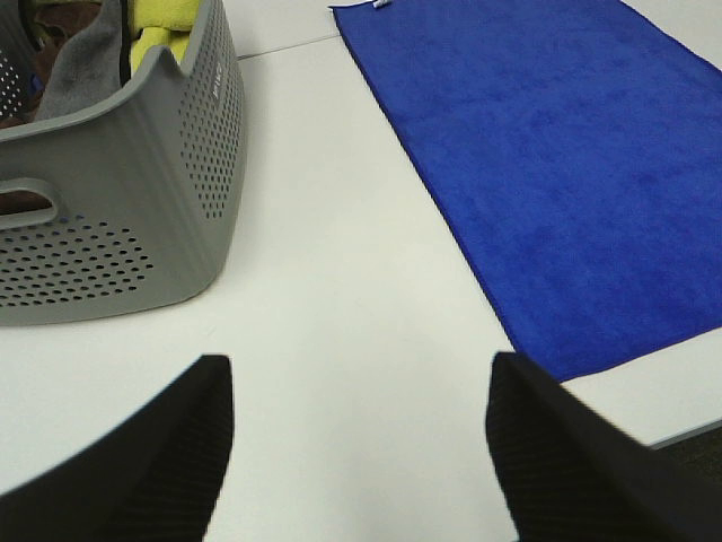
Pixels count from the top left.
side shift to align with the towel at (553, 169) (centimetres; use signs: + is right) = 18
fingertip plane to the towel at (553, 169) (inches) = 16
